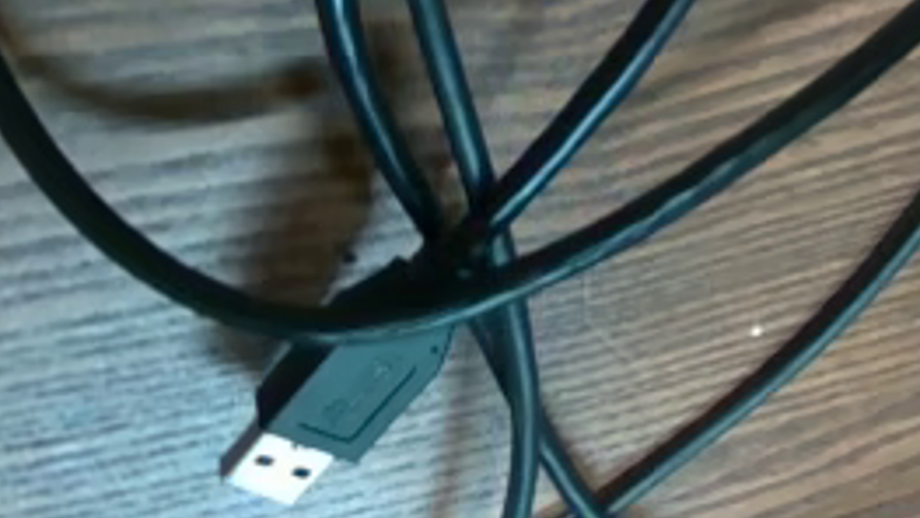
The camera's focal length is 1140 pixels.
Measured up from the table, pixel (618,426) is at 0 millimetres.
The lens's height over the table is 146 millimetres.
